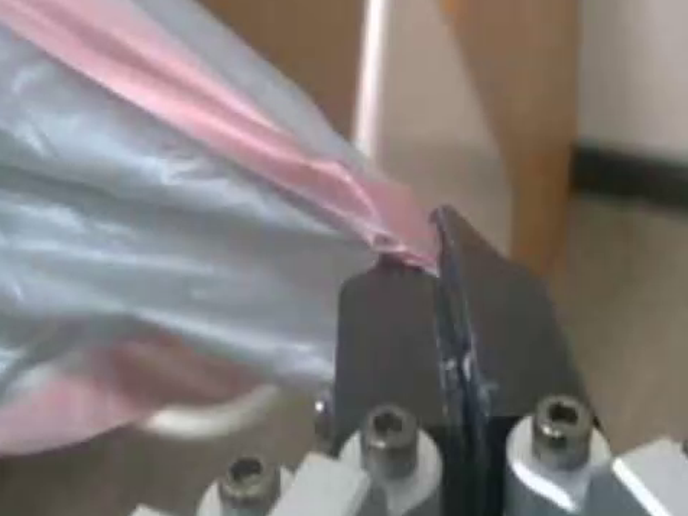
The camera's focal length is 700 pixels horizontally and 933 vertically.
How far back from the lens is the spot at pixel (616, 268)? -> 29.8 in
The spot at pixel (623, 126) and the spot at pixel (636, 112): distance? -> 0.8 in
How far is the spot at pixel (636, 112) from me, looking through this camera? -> 29.6 in
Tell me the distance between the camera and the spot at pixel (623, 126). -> 30.2 in
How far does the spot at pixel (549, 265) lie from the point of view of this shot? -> 29.5 in
